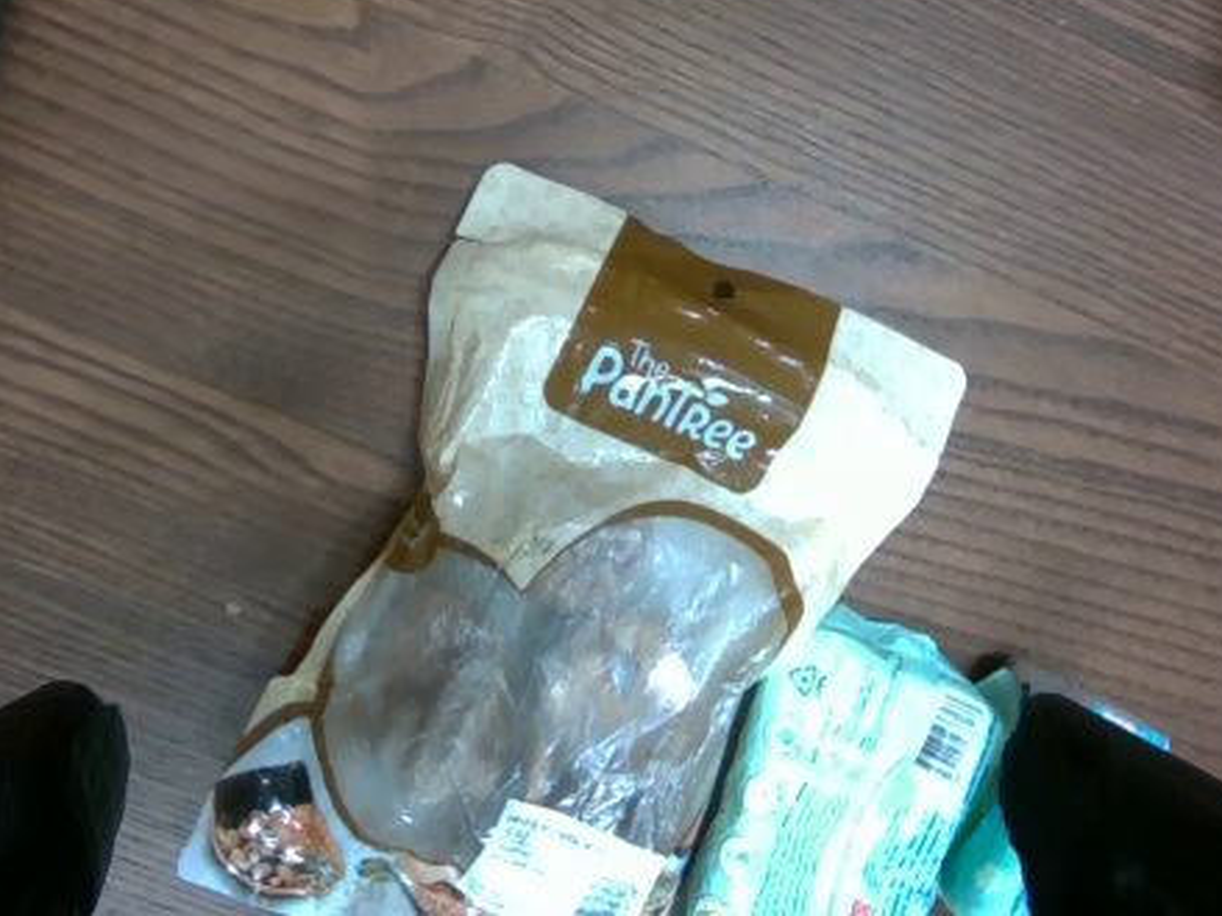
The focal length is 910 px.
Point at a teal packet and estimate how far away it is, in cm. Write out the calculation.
Pixel: (867, 736)
Opposite edges: (739, 750), (956, 827)
Apparent size = √((956 - 739)² + (827 - 750)²) = 230 px
Physical size ≈ 7.0 cm
Distance from the camera = focal length · physical size / apparent size = 910 · 7.0 / 230 = 27.7 cm
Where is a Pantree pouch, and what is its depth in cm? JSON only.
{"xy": [680, 427], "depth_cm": 25.1}
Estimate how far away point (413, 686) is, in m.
0.243
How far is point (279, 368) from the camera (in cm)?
27.1
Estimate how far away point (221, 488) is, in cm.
27.2
